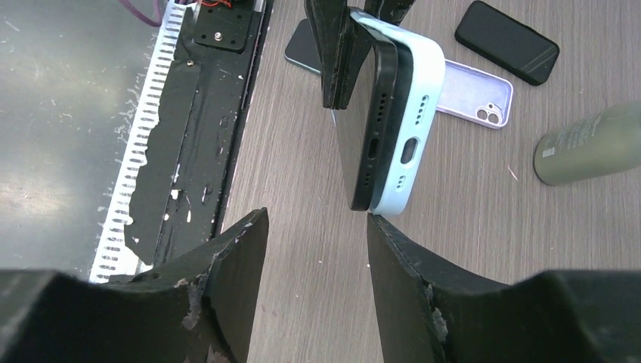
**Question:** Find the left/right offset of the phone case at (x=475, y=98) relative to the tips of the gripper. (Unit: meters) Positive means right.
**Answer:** 0.221

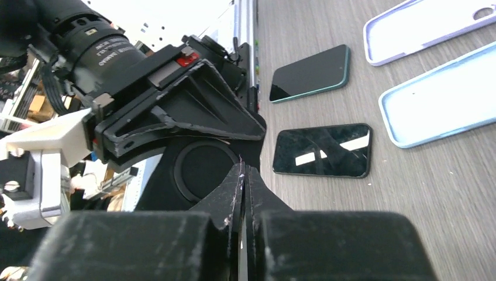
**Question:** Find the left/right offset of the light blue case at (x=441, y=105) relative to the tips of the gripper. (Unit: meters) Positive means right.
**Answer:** 0.207

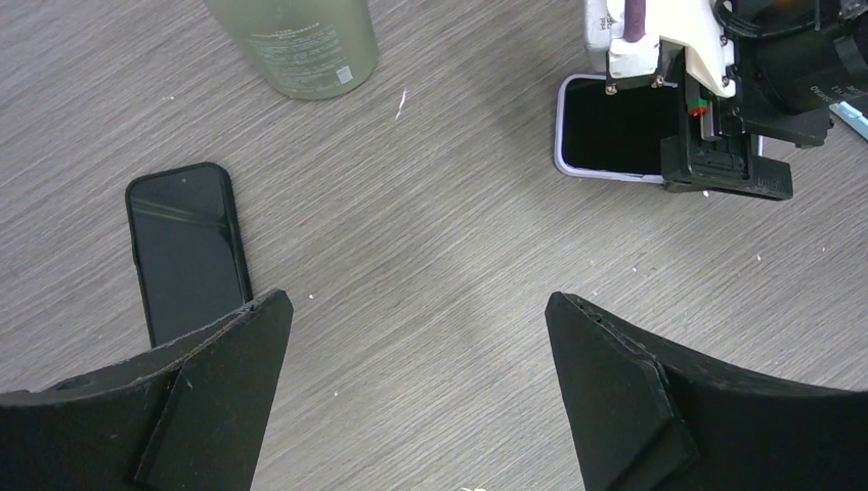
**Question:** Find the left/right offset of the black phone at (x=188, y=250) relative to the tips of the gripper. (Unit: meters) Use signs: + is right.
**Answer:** -0.173

